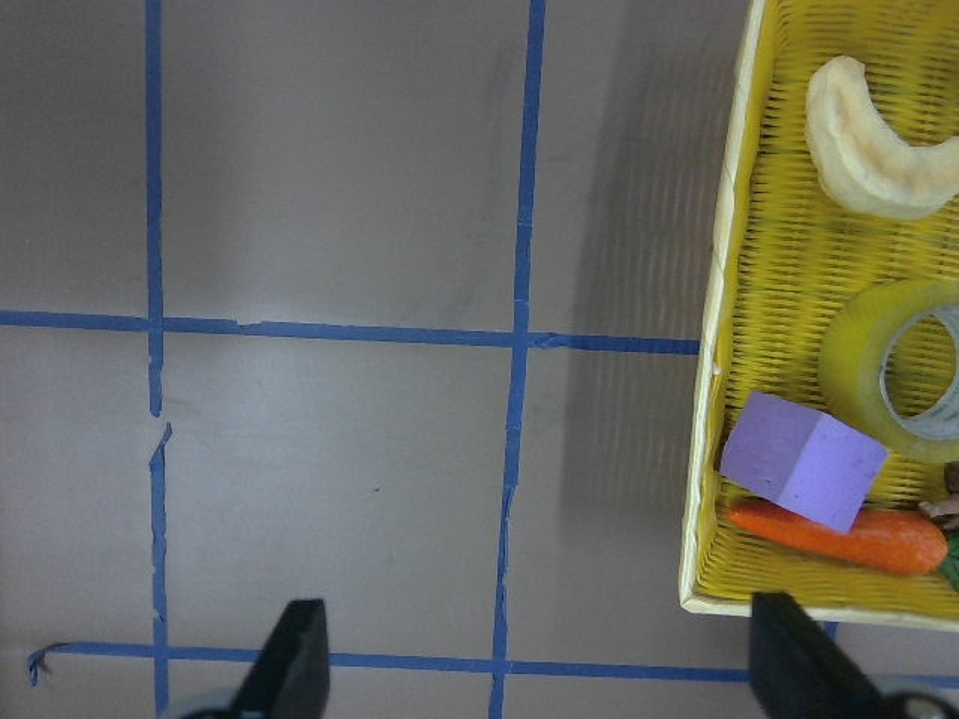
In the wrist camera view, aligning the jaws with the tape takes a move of 22 centimetres to the right and 4 centimetres up.
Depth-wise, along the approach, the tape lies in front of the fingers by 28 centimetres.
